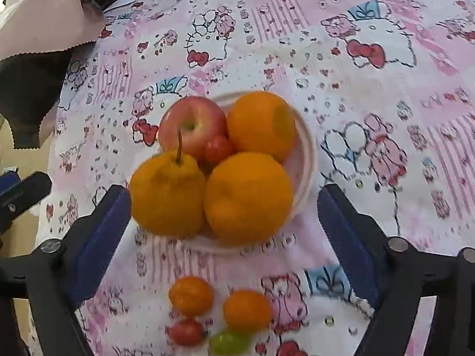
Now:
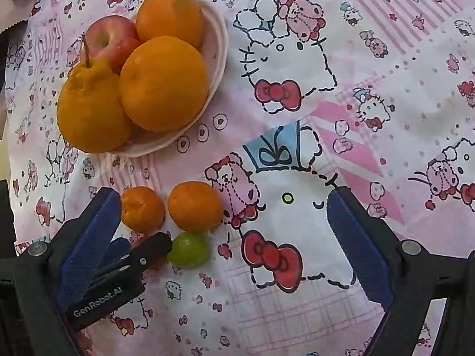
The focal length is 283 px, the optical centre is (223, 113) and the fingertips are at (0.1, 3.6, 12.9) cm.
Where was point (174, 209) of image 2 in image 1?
[229, 311]
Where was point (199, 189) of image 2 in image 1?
[258, 301]
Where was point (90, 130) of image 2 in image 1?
[165, 223]
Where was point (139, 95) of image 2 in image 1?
[228, 213]
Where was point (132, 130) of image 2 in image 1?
[203, 227]
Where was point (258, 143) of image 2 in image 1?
[318, 272]
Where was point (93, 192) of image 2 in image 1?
[141, 260]
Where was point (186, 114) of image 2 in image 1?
[263, 235]
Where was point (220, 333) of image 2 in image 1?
out of view
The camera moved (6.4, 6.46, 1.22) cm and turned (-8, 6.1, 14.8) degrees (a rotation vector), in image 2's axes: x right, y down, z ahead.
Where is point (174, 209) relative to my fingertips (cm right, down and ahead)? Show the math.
In image 1: (229, 311)
Lens distortion: too large to triangulate
Depth by eye ~ 21.1 cm
Right of the camera ~ -3.9 cm
Down from the camera ~ 7.6 cm
Offset = (right, down, depth) - fingertips = (-3.9, 7.6, 21.1) - (0.1, 3.6, 12.9) = (-4.0, 4.0, 8.2) cm
Between the fingers? no
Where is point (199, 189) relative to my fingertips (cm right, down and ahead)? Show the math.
In image 1: (258, 301)
Lens distortion: too large to triangulate
Depth by eye ~ 21.9 cm
Right of the camera ~ -2.0 cm
Down from the camera ~ 6.0 cm
Offset = (right, down, depth) - fingertips = (-2.0, 6.0, 21.9) - (0.1, 3.6, 12.9) = (-2.1, 2.4, 9.0) cm
Between the fingers? no
